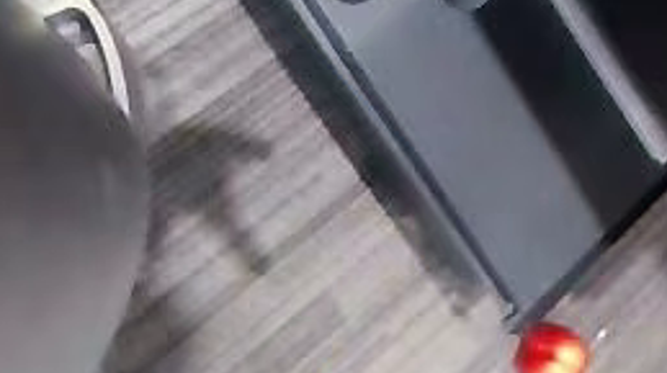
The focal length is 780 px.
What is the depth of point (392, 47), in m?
0.470
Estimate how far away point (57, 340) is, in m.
0.126
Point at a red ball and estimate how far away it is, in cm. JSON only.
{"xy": [554, 356], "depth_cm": 62.4}
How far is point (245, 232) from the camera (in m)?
0.579
